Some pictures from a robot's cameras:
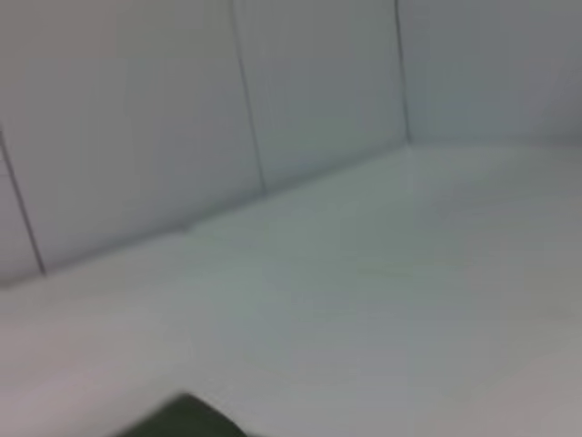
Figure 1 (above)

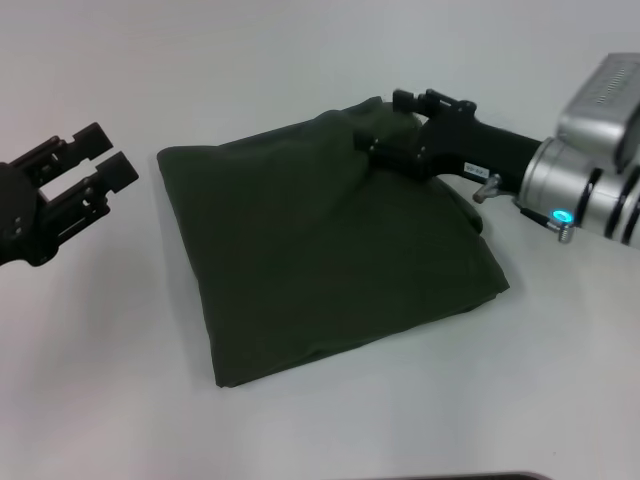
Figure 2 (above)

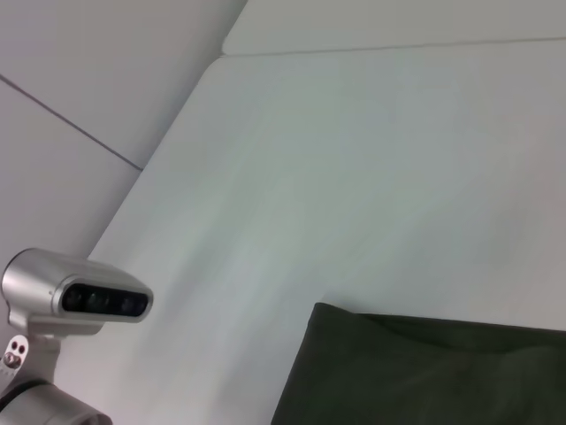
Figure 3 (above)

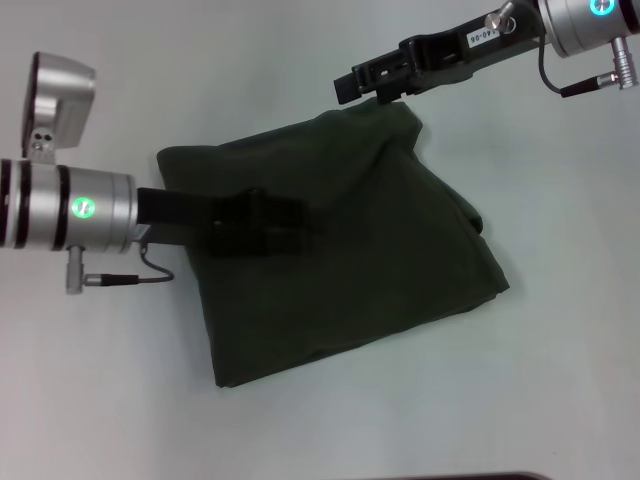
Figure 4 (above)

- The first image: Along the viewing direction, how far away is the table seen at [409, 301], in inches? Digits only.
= 18.8
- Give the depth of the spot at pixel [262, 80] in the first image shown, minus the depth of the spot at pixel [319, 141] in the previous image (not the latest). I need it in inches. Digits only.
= 15.6
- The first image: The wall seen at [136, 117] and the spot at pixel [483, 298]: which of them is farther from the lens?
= wall seen at [136, 117]
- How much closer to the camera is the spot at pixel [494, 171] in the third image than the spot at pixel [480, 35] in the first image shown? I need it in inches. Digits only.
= 23.4
